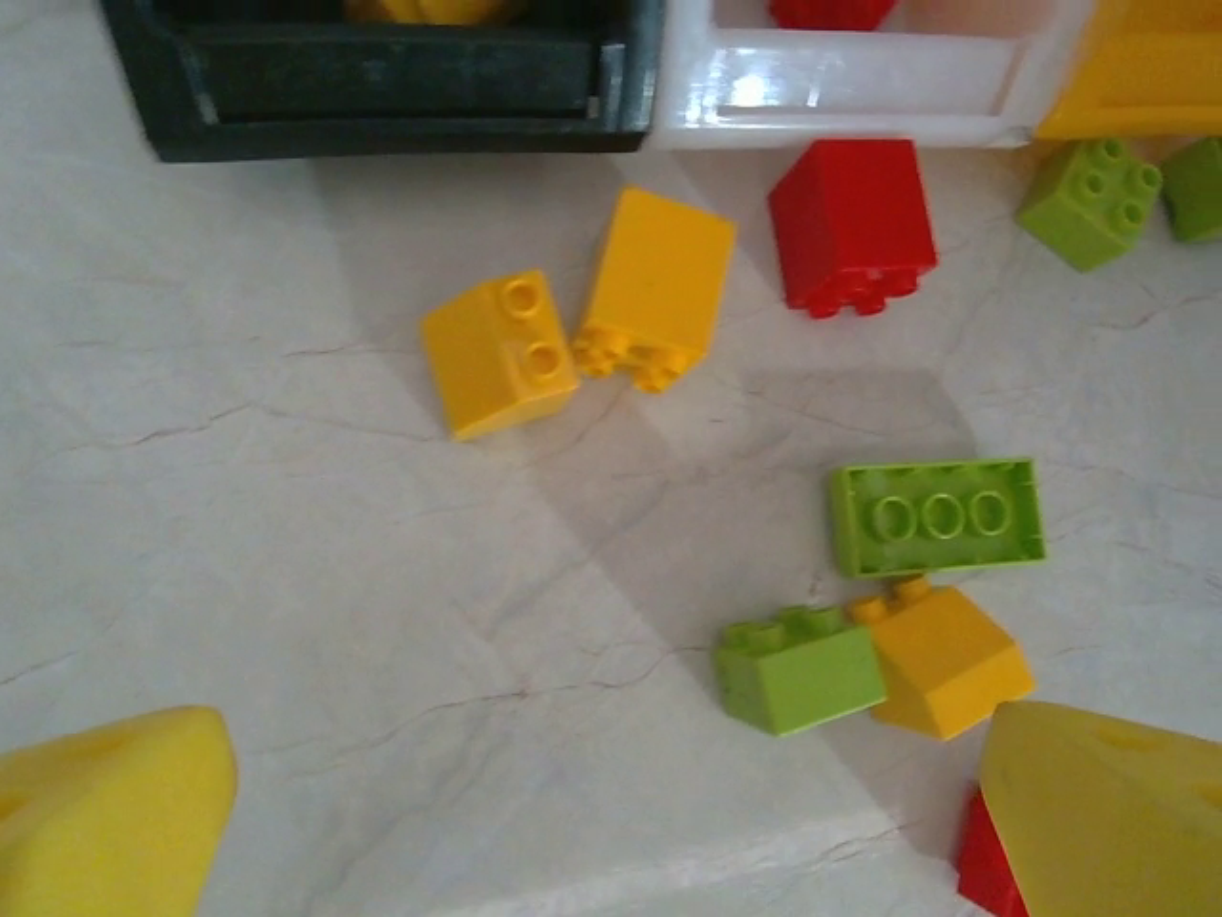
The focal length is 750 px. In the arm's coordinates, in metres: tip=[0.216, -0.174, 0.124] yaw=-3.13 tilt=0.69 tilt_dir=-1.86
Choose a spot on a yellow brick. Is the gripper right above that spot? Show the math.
Yellow brick: pixel (652, 316)
Where the gripper would land: (503, 676)
Offset right in the image ~ 0.031 m
Offset up in the image ~ 0.088 m
Image right, in the arm's axes = (cos(yaw), sin(yaw)) = (cos(-3.13), sin(-3.13)) = (-1.000, -0.012)
Image up, in the arm's axes = (-sin(yaw), cos(yaw)) = (0.012, -1.000)
Move = offset right * image right + offset up * image up = 0.031 * (-1.000, -0.012) + 0.088 * (0.012, -1.000) = (-0.030, -0.088) m
New position = tip + move = (0.216, -0.174) + (-0.030, -0.088) = (0.186, -0.262) m
Length of the move = sqrt((-0.030)**2 + (-0.088)**2) = 0.093 m
Lined up (within 0.02 m)? 0.093 >= 0.02, so no
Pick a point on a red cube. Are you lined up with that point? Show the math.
Red cube: pixel (850, 214)
Where the gripper would land: (503, 676)
Offset right in the image ~ 0.088 m
Offset up in the image ~ 0.122 m
Image right, in the arm's axes = (cos(yaw), sin(yaw)) = (cos(-3.13), sin(-3.13)) = (-1.000, -0.012)
Image up, in the arm's axes = (-sin(yaw), cos(yaw)) = (0.012, -1.000)
Move = offset right * image right + offset up * image up = 0.088 * (-1.000, -0.012) + 0.122 * (0.012, -1.000) = (-0.087, -0.123) m
New position = tip + move = (0.216, -0.174) + (-0.087, -0.123) = (0.129, -0.297) m
Length of the move = sqrt((-0.087)**2 + (-0.123)**2) = 0.151 m
Lined up (within 0.02 m)? 0.151 >= 0.02, so no
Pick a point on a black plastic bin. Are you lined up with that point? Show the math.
Black plastic bin: pixel (231, 77)
Where the gripper would land: (503, 676)
Offset right in the image ~ -0.067 m
Offset up in the image ~ 0.133 m
Image right, in the arm's axes = (cos(yaw), sin(yaw)) = (cos(-3.13), sin(-3.13)) = (-1.000, -0.012)
Image up, in the arm's axes = (-sin(yaw), cos(yaw)) = (0.012, -1.000)
Move = offset right * image right + offset up * image up = -0.067 * (-1.000, -0.012) + 0.133 * (0.012, -1.000) = (0.069, -0.132) m
New position = tip + move = (0.216, -0.174) + (0.069, -0.132) = (0.285, -0.306) m
Length of the move = sqrt(0.069**2 + (-0.132)**2) = 0.149 m
Lined up (within 0.02 m)? 0.149 >= 0.02, so no
